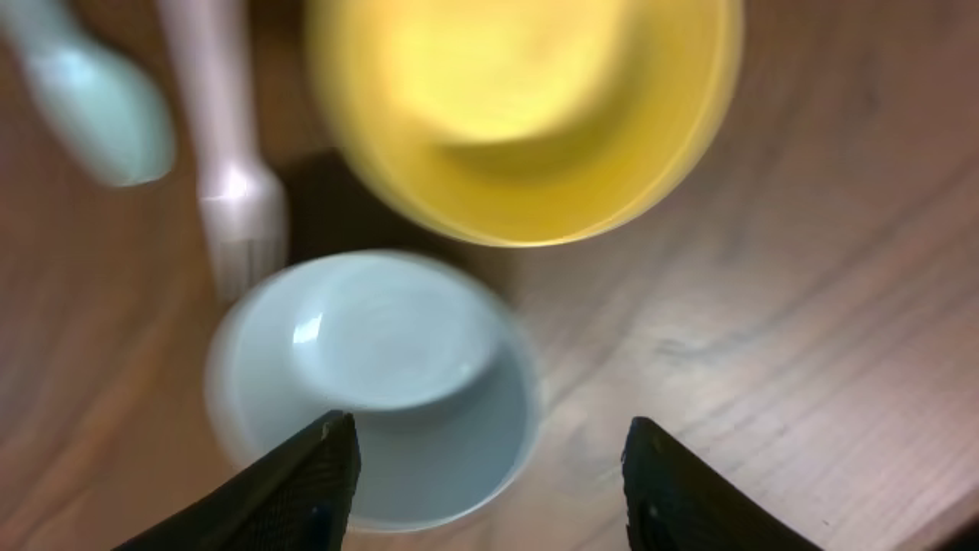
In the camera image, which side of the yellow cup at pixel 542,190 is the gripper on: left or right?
Left.
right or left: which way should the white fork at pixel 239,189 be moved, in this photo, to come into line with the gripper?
Right.
